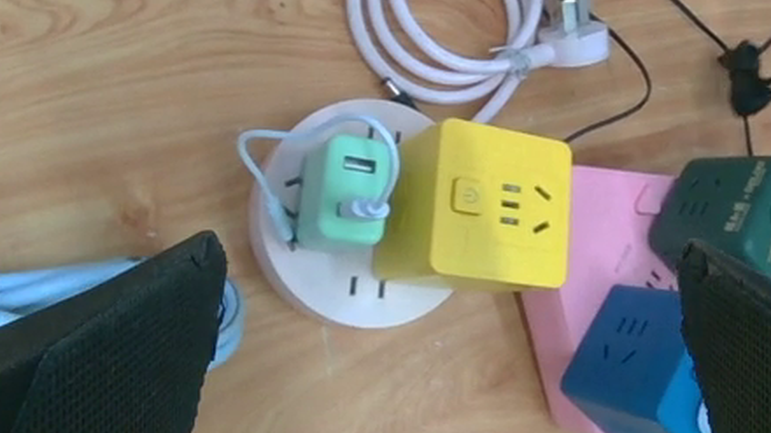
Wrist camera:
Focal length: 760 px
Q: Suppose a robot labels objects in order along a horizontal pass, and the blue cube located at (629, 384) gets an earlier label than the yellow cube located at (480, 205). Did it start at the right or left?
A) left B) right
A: B
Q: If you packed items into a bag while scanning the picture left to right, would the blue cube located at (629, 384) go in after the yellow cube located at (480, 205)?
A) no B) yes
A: B
